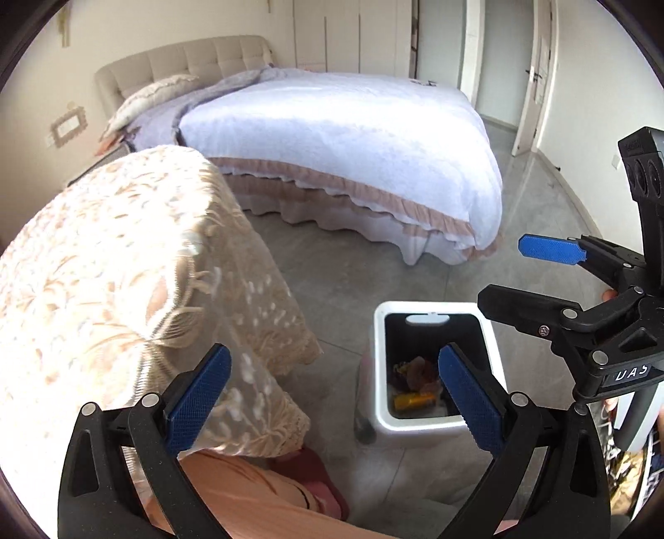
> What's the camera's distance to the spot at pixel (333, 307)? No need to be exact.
I'd estimate 0.75m.
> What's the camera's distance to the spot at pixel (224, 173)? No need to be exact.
I'd estimate 0.91m.
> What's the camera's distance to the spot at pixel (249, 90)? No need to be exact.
I'd estimate 1.03m.
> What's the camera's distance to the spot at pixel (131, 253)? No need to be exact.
I'd estimate 0.14m.
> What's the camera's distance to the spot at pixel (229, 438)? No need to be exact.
I'd estimate 0.13m.
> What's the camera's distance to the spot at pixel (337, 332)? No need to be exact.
I'd estimate 0.70m.
